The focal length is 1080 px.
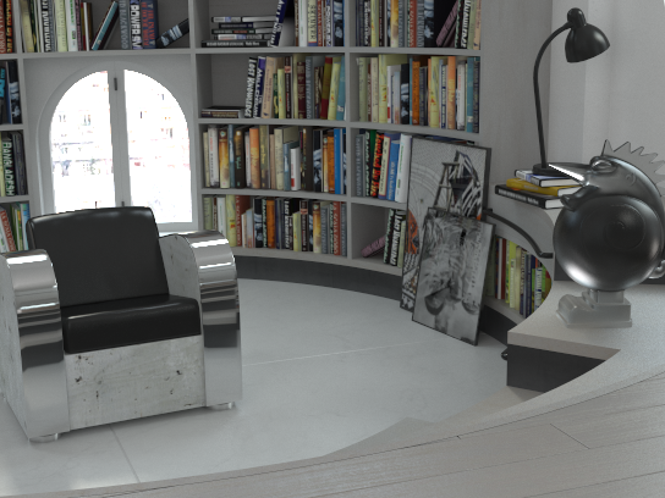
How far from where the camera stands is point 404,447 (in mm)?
2007

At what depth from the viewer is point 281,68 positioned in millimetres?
5851

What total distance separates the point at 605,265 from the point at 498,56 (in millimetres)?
1854

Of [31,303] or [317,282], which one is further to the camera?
[317,282]

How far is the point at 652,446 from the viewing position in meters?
2.00

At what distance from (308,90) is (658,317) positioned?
9.21 feet

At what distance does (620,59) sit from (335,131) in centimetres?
159

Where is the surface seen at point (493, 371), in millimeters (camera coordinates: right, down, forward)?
(662, 508, 4505)

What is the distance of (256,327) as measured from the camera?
5.16 meters

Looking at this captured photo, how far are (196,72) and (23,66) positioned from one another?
1041mm

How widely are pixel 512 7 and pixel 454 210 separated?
0.94 meters

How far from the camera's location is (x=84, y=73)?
20.7ft

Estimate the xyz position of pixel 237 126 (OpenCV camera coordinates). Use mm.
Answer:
(-530, -685, 6036)

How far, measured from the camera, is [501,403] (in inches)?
125

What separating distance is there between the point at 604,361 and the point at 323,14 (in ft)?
10.3

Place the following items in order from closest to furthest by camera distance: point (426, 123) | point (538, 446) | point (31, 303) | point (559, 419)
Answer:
1. point (538, 446)
2. point (559, 419)
3. point (31, 303)
4. point (426, 123)

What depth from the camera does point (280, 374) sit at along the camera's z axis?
14.8ft

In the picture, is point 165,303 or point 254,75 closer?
point 165,303

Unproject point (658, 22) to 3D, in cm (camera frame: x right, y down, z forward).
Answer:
(131, -91, 444)

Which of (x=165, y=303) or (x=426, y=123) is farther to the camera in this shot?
(x=426, y=123)

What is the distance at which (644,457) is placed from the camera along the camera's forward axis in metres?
1.96

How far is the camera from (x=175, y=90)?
639 centimetres

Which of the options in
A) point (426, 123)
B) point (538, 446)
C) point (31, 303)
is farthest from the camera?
point (426, 123)
